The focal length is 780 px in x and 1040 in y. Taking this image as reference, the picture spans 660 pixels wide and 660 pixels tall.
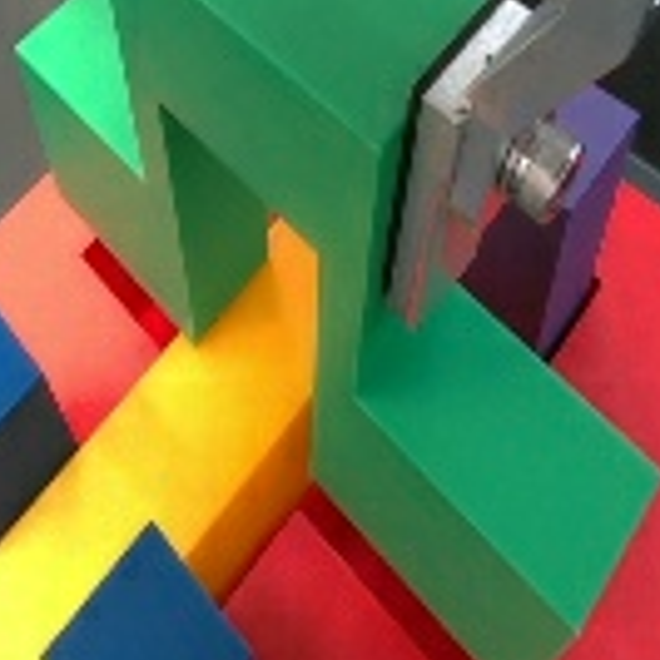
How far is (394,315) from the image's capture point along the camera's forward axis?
0.16 meters

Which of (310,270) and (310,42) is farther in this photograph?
(310,270)

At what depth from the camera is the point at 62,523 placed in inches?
7.29

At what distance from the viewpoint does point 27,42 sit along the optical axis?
191mm

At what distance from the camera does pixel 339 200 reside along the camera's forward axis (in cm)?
12.4

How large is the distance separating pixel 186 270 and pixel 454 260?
7.7 cm

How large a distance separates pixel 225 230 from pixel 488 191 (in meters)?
0.09

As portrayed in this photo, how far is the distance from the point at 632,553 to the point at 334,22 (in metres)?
0.14

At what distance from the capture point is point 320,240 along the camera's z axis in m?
0.14

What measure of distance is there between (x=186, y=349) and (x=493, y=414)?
8.5cm

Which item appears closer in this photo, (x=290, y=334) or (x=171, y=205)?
(x=171, y=205)

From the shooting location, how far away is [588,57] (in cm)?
9.8

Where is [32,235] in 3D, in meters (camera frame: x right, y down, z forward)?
(-0.104, -0.025, 0.261)

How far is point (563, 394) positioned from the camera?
0.524 feet

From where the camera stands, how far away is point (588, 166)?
19.2 centimetres

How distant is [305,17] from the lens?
0.12 meters

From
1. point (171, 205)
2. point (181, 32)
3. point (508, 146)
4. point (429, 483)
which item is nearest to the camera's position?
point (508, 146)

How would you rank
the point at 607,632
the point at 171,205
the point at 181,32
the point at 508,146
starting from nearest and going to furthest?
the point at 508,146
the point at 181,32
the point at 171,205
the point at 607,632

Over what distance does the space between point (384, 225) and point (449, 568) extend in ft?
0.21

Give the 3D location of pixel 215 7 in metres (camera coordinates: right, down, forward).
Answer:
(-0.018, -0.039, 0.121)

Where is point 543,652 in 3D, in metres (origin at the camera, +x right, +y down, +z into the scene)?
(0.040, 0.046, 0.155)
